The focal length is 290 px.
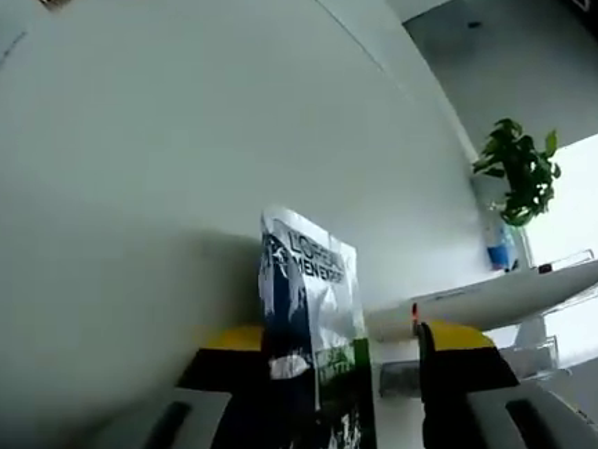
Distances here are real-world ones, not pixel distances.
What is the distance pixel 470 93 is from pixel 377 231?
9.408ft

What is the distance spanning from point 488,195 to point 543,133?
1.839 meters

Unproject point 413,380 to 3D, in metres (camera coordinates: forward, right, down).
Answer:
(0.161, 0.069, 0.105)

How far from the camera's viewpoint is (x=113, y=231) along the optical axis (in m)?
0.094

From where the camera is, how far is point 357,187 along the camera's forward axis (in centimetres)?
23.6

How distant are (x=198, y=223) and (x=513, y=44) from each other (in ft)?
10.984

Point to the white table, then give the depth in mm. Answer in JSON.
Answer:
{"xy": [178, 136], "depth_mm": 124}

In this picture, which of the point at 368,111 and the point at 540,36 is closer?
the point at 368,111

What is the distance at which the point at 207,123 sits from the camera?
0.138 meters

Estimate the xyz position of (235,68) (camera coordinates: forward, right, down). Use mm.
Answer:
(161, -43, -95)

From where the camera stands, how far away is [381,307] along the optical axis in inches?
8.40

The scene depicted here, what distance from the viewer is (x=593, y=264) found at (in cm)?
9.4

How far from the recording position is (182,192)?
0.395ft

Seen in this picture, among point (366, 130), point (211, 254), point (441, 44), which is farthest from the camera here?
point (441, 44)

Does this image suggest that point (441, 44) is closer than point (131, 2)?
No

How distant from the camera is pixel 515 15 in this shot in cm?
188.9

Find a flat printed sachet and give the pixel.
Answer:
(311, 344)

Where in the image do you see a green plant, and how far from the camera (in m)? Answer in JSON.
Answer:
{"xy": [519, 173], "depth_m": 0.717}

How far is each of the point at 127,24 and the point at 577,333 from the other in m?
2.653

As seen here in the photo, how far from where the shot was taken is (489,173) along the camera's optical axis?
784 millimetres
